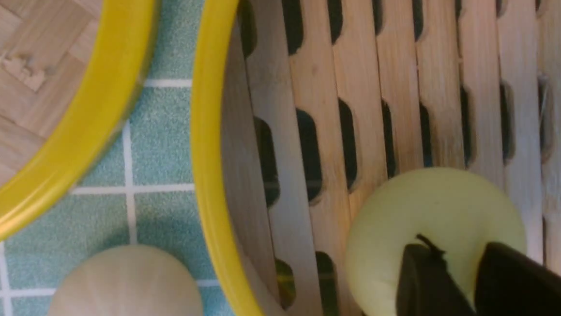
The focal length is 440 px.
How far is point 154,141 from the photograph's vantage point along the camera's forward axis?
166mm

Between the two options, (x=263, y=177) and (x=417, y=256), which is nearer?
(x=417, y=256)

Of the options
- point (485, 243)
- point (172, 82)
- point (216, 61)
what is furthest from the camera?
point (172, 82)

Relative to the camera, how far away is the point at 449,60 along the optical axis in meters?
0.149

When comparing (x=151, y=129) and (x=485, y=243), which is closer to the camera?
(x=485, y=243)

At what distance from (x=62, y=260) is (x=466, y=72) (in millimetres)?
162

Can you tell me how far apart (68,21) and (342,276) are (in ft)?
0.406

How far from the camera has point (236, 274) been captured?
0.104m

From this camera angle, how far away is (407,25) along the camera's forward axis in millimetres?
145

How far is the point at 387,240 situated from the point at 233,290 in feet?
0.147

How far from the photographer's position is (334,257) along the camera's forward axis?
15.4cm

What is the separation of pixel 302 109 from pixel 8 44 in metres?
0.092

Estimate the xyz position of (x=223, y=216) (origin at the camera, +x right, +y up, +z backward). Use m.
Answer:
(-0.013, -0.014, -0.102)

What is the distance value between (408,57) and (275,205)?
67 mm

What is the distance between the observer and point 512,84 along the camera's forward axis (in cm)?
15.1

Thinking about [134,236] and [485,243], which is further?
[134,236]

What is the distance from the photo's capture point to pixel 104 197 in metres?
0.166

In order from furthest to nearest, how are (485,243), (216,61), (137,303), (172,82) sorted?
1. (172,82)
2. (137,303)
3. (485,243)
4. (216,61)

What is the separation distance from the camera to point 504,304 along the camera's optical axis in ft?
0.320

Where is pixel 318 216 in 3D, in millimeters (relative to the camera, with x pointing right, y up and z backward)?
(13, -20, -151)

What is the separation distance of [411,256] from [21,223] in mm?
124

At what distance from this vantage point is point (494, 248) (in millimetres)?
109

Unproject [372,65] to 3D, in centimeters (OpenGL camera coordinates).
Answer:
(3.1, 3.1, -14.6)
